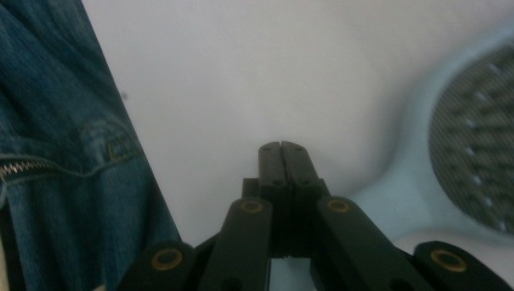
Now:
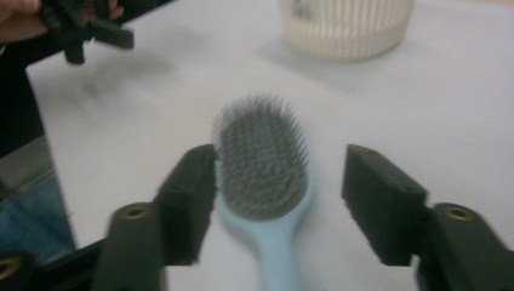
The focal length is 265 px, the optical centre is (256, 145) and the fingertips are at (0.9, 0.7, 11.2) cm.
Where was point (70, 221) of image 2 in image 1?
[128, 113]
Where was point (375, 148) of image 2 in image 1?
out of view
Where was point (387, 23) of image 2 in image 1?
out of view
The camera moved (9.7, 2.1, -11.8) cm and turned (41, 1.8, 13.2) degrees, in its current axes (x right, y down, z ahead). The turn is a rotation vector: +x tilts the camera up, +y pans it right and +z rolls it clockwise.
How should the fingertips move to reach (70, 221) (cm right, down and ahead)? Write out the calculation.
In image 1: (128, 113)
Lens distortion: small
Without the rotation = (128, 113) rotated by (-41, -1.8, -13.2) degrees = (104, 369)
Shift in y = 369 - 221 = 148 px
Pixels from centre = 369 - 145 = 224 px
Depth = (focal length × move down - pixels from centre × move ahead) / shift = (265 × 2.1 - 224 × (-11.8)) / 148 = (556.5 - (-2643.2)) / 148 = 3199.7 / 148 = 21.6 cm
Right of the camera ≈ -15.3 cm
Down from the camera ≈ 6.3 cm
Offset = (right, down, depth) - fingertips = (-15.3, 6.3, 21.6) - (0.9, 0.7, 11.2) = (-16.2, 5.6, 10.4) cm
Is that point where the fingertips would close? no
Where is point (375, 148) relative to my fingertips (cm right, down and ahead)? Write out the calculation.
In image 1: out of view, so can't triangulate
Depth by eye ≈ 20.6 cm
Right of the camera = (x - centre x) × depth / focal length = (375 - 256) × 20.6 / 265 = 9.3 cm
Down from the camera = (y - centre y) × depth / focal length = (148 - 145) × 20.6 / 265 = 0.2 cm
Offset = (right, down, depth) - fingertips = (9.3, 0.2, 20.6) - (0.9, 0.7, 11.2) = (8.4, -0.5, 9.4) cm
Is that point where the fingertips would close? no
